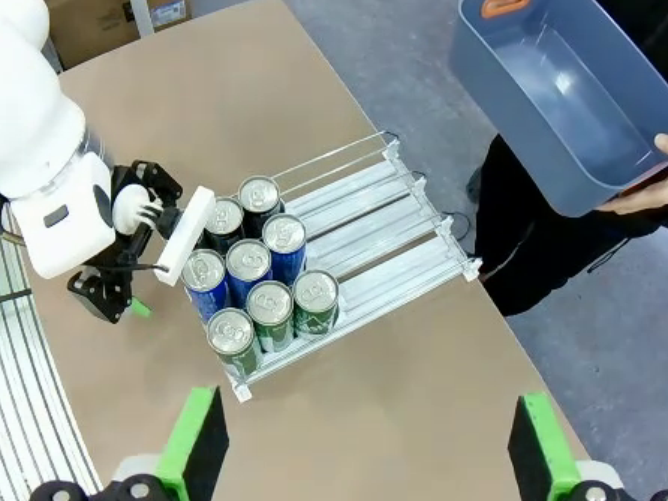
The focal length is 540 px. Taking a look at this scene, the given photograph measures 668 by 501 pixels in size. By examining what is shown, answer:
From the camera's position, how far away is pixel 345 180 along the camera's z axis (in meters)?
0.812

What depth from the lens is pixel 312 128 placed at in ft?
2.804

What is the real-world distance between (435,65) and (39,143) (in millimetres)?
2006

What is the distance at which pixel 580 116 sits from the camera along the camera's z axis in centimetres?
62.5

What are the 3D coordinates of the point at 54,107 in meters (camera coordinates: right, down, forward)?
(-0.189, -0.096, 0.322)

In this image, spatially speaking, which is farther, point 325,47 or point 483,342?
point 325,47

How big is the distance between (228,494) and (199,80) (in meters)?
0.660

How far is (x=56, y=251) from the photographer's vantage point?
0.344 metres

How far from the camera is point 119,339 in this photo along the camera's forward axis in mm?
697

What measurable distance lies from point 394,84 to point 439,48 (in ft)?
0.973

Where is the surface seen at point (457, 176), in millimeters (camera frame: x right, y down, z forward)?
(445, -269, 1904)

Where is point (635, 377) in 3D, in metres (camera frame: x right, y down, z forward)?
(1.052, 0.443, 1.647)

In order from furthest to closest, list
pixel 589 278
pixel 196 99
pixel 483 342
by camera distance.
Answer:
pixel 589 278, pixel 196 99, pixel 483 342

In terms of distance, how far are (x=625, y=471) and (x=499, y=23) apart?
1.545 meters

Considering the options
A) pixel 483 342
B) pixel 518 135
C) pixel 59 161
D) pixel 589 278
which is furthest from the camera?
pixel 589 278

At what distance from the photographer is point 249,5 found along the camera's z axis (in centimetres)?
97.4

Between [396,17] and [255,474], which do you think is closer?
[255,474]

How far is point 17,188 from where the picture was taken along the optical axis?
33.5 centimetres

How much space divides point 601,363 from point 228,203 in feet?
4.977

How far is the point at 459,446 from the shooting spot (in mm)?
663

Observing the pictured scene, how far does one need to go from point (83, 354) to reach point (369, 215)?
1.499 feet

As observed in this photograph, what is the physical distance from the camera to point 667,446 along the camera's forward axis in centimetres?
154.8

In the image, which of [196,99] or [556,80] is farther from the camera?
[196,99]
